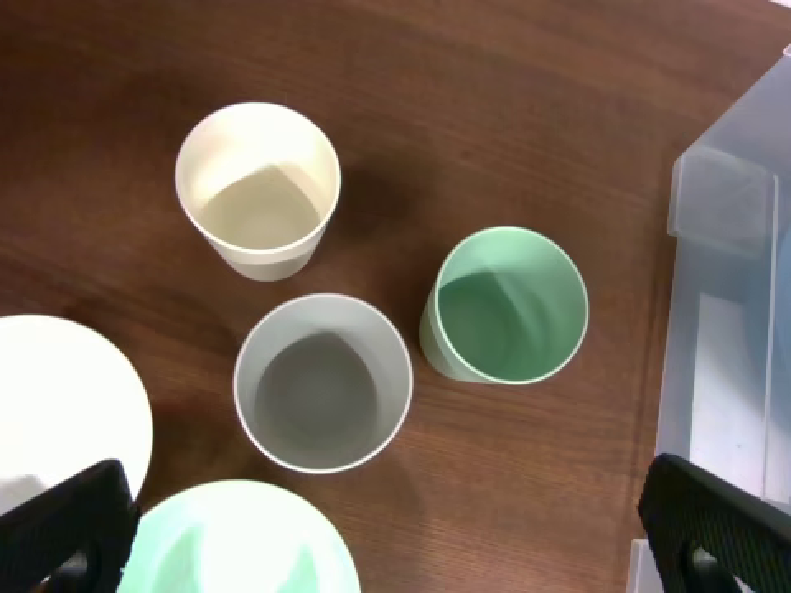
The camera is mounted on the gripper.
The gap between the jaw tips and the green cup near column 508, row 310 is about 24 cm.
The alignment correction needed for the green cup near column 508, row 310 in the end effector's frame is 7 cm to the right and 8 cm down.
